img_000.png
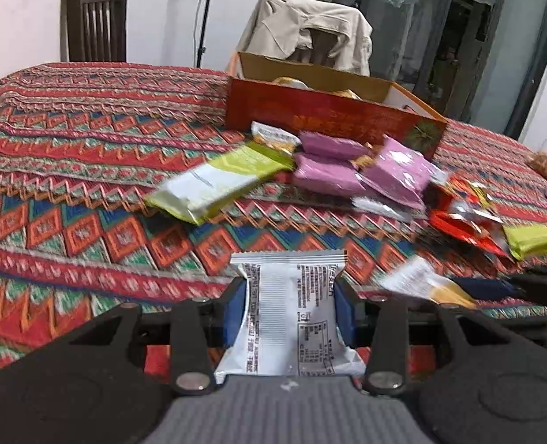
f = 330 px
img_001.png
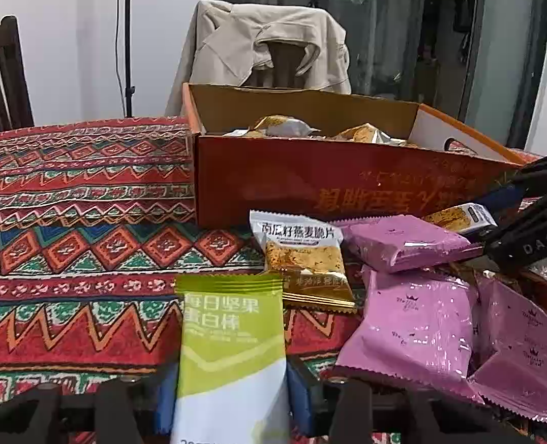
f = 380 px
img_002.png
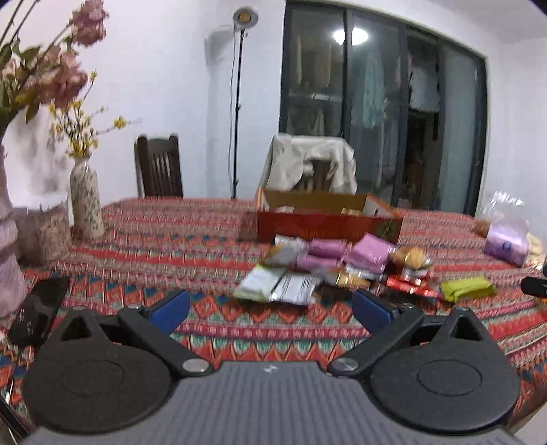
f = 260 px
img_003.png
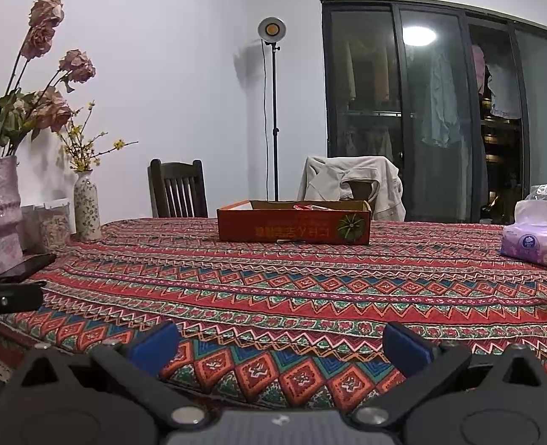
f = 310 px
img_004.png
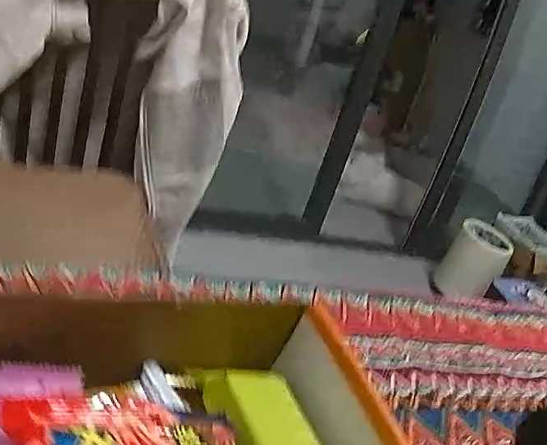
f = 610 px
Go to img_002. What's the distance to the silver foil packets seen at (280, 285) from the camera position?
Somewhere near 0.352 meters.
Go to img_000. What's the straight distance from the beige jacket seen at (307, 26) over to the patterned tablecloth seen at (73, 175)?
~1.196 meters
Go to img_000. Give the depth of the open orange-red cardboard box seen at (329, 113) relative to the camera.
I'd say 0.410 meters.
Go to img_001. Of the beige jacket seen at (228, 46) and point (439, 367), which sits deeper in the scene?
The beige jacket seen at (228, 46) is the more distant one.
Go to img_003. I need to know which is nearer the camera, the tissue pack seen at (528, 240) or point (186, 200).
Looks like the tissue pack seen at (528, 240).
